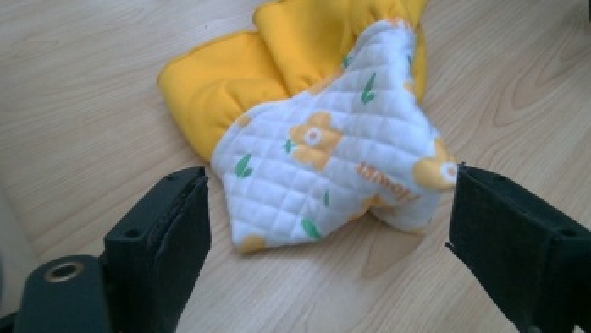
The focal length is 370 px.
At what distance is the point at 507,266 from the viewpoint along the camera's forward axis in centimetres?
8.0

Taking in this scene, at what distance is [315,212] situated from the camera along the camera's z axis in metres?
0.18

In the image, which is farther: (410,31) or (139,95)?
(139,95)

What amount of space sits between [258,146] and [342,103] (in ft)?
0.16

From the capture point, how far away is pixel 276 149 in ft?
0.62

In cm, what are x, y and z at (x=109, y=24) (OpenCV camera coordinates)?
(-15.2, -11.6, 29.8)

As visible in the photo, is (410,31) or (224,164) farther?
(224,164)

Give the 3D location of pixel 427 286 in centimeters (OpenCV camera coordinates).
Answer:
(6.7, 6.1, 18.6)

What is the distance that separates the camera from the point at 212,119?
207 mm

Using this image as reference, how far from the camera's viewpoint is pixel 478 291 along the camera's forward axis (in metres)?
0.19

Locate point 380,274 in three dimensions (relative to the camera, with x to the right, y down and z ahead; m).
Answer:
(0.043, 0.056, 0.188)

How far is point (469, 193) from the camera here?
93 millimetres

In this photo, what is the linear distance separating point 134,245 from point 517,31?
1.231 ft

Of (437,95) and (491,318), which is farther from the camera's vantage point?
(437,95)

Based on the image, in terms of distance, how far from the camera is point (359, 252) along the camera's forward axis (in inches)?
7.67

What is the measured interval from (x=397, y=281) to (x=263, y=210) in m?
0.08

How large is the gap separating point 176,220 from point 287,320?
0.11m

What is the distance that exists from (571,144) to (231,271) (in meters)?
0.24

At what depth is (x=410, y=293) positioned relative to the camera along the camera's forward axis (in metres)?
0.18

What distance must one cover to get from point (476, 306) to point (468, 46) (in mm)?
223

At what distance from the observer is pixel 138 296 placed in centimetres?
6.9

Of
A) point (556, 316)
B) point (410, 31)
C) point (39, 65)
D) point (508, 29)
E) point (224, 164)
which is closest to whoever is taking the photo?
point (556, 316)

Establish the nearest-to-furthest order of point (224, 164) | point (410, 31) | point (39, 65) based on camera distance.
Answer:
1. point (410, 31)
2. point (224, 164)
3. point (39, 65)
